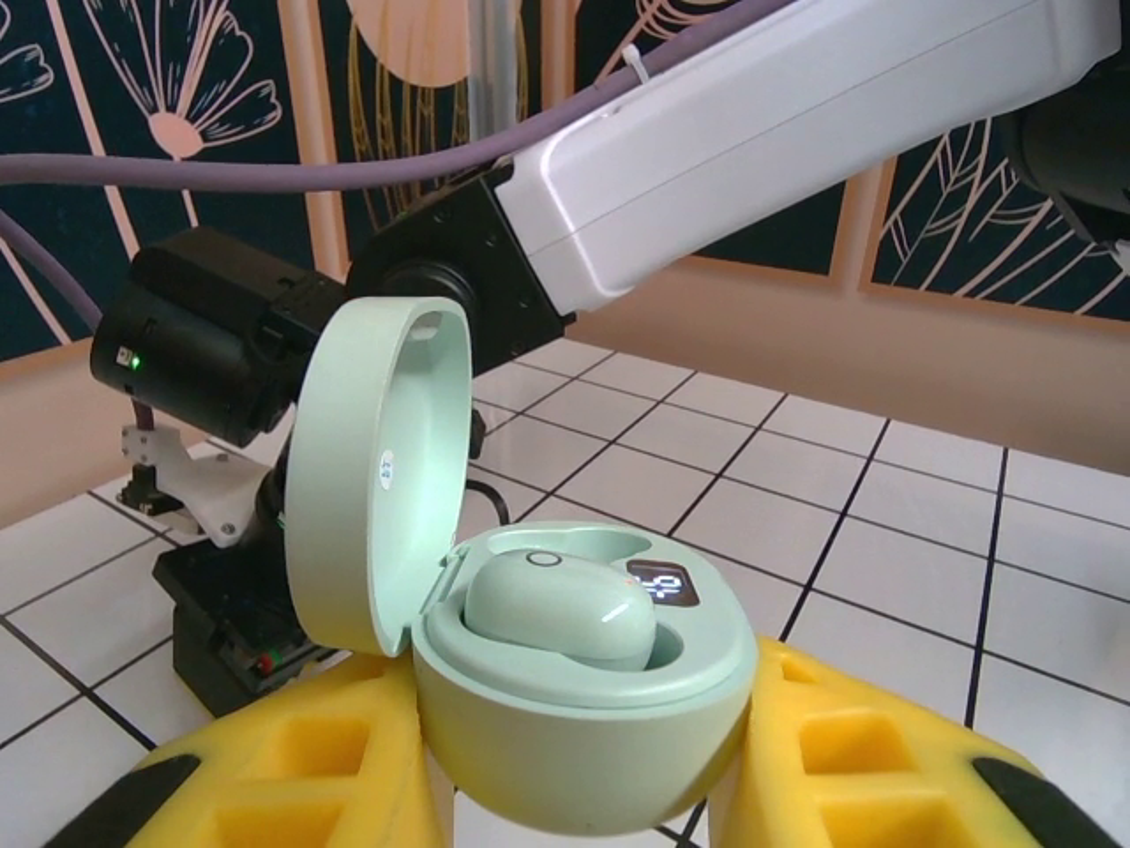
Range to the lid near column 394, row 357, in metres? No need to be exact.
Approximately 0.07 m
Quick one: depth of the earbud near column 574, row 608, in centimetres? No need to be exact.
Approximately 7 cm
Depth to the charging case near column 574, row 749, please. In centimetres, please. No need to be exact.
Approximately 6 cm
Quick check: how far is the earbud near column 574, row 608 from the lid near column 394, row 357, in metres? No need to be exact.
Approximately 0.03 m
